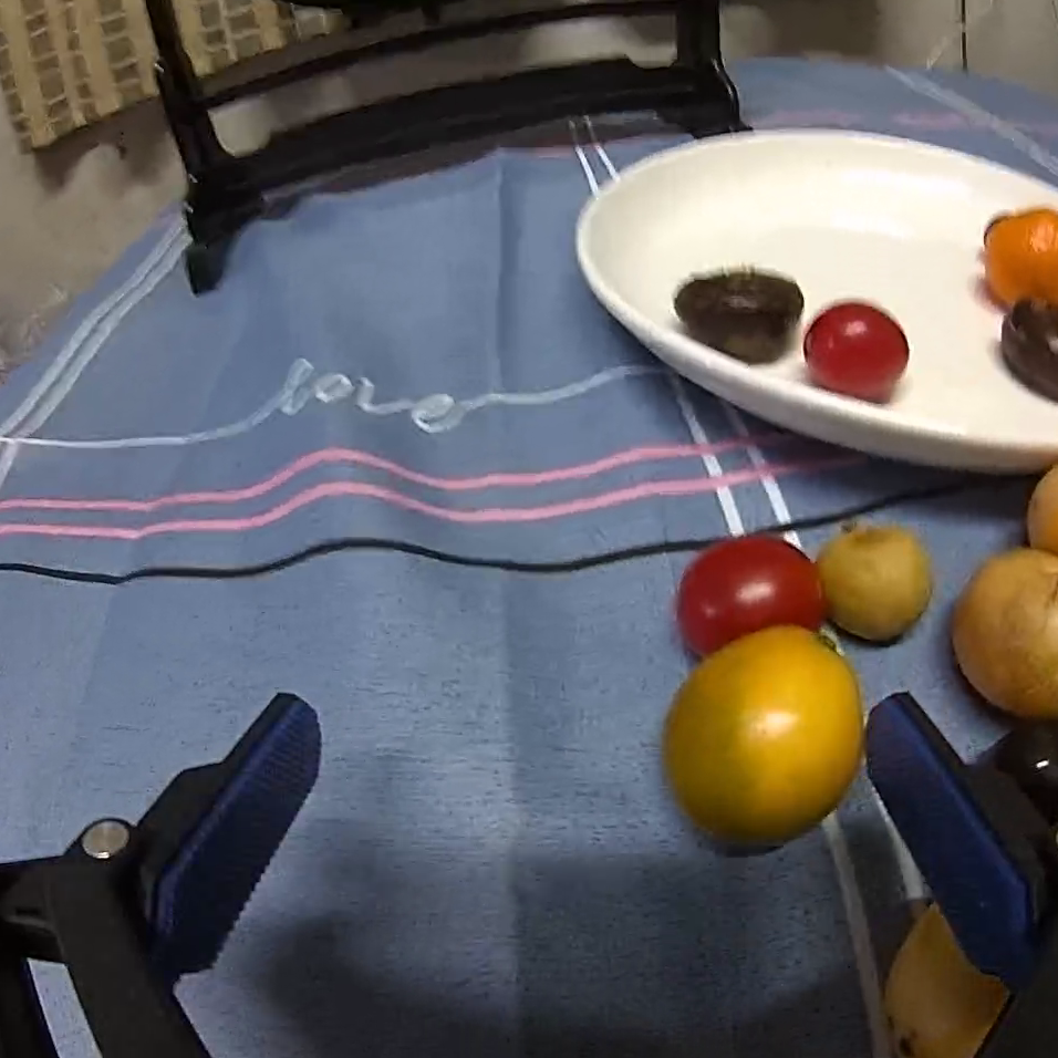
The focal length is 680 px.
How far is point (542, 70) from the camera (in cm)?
37.3
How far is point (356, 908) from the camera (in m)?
0.115
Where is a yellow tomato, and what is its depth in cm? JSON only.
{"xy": [764, 733], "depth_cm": 10.5}
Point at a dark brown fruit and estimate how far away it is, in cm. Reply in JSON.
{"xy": [745, 313], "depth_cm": 20.1}
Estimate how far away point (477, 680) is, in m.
0.150
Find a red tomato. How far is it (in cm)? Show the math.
Position in the image: (745, 583)
Opposite edges: (676, 607), (816, 573)
Apparent span = √((816 - 676)² + (607 - 573)²) = 144 px
Physical span ≈ 3.1 cm
Depth = focal length · physical span / apparent span = 680 · 3.1 / 144 = 14.6 cm
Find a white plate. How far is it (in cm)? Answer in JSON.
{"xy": [862, 218], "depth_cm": 28.9}
